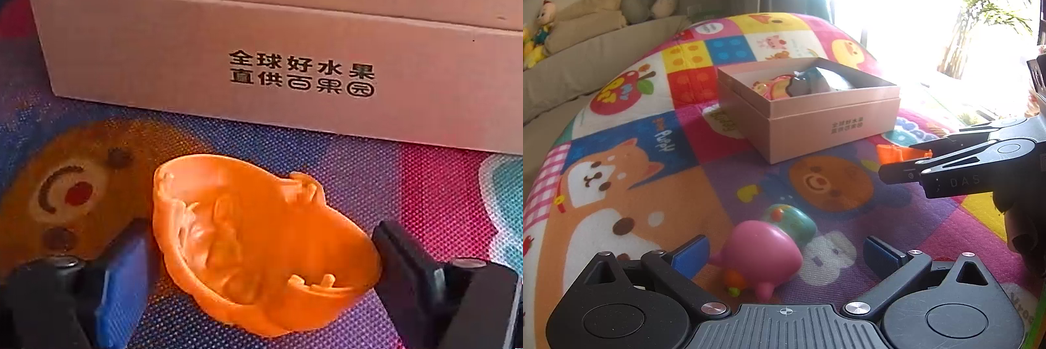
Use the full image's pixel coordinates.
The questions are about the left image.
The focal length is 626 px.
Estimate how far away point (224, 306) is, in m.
0.114
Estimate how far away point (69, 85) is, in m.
0.235
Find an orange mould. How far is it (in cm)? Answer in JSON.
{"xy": [260, 255], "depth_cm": 12.2}
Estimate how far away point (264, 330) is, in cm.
11.6
